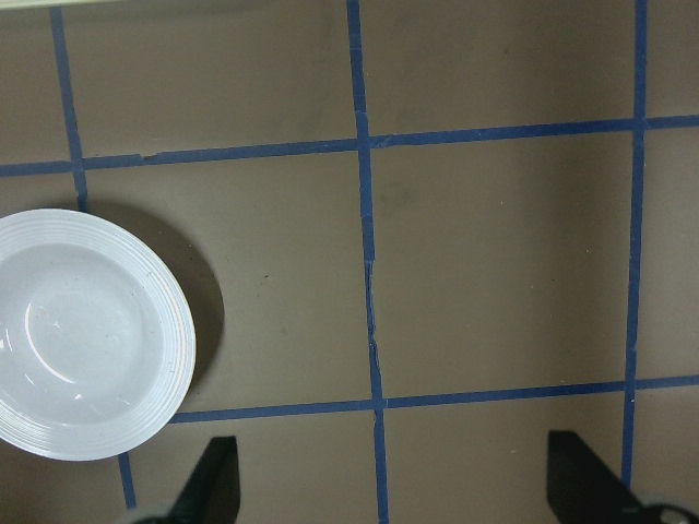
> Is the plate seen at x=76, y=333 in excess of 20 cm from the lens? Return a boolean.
true
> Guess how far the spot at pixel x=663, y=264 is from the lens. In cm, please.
45.8 cm
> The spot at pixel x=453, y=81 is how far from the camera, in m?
0.428 m
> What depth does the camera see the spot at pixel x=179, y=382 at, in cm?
43.5 cm
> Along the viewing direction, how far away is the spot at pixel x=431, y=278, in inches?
18.0 in
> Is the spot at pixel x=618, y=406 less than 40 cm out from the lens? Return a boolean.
false
